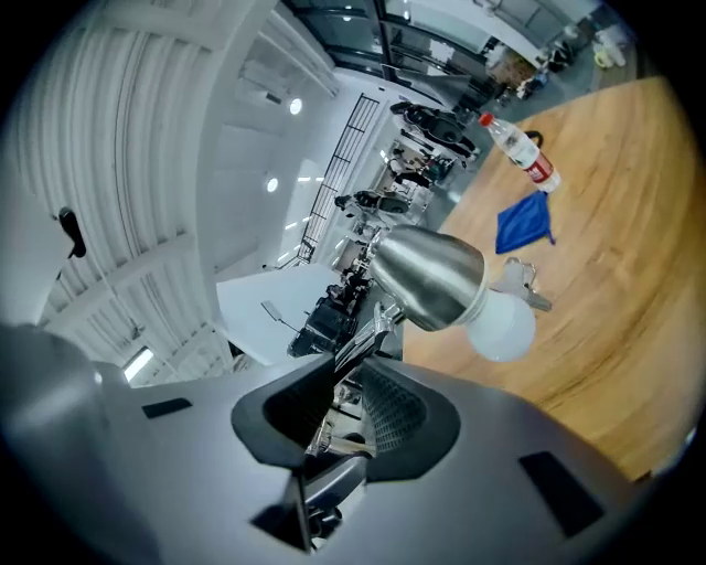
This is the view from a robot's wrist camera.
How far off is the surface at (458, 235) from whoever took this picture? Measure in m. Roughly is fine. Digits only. 0.58
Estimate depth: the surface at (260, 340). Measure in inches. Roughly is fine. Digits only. 103
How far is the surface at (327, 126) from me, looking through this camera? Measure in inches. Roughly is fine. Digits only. 163
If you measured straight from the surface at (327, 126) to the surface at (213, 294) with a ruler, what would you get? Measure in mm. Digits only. 5584
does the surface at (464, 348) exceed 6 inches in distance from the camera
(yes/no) yes
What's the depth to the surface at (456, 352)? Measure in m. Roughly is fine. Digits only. 0.32
